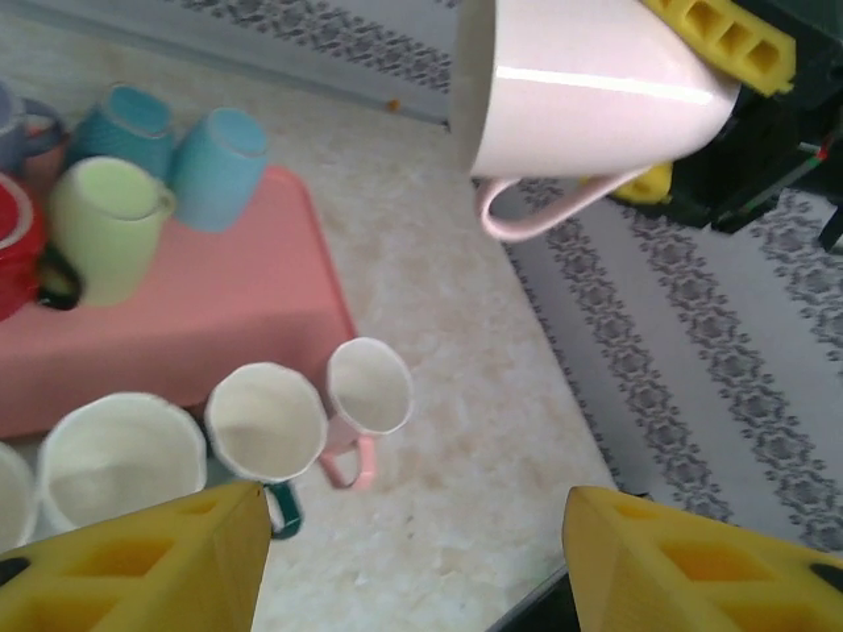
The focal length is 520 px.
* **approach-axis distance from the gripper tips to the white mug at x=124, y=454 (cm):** 21.2
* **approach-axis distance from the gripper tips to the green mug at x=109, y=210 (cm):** 27.8
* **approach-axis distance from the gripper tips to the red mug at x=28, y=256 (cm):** 24.8
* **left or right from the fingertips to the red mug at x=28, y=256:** left
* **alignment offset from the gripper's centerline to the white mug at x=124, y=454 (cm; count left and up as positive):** [20.5, -17.1]
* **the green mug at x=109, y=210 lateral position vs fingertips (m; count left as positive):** 0.210
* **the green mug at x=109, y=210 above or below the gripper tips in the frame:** above
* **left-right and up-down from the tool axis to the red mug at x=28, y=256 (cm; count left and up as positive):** [25.4, -3.7]
